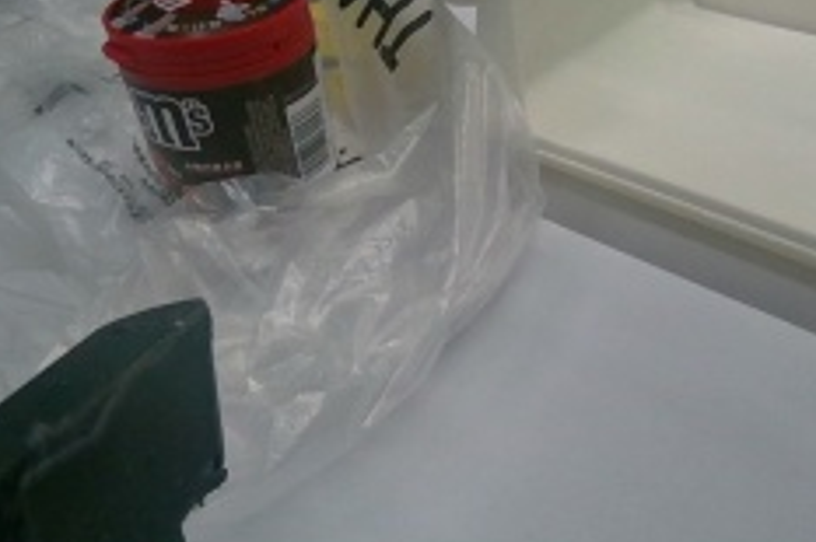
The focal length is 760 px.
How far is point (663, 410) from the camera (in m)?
0.208
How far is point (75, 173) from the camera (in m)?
0.286
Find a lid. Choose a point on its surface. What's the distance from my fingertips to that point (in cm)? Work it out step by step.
Where the fingertips would meet: at (559, 330), depth ≈ 11.2 cm
Lid: at (208, 26), depth ≈ 22.7 cm
Ahead = object depth − fingertip depth = 22.7 − 11.2 = 11.5 cm
Right of the fingertips ≈ -9.6 cm
Down from the fingertips ≈ -8.4 cm
Straight-line distance = √(ahead² + right² + down²) = √(11.5² + (-9.6)² + (-8.4)²) = 17.2 cm
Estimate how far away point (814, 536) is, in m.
0.181
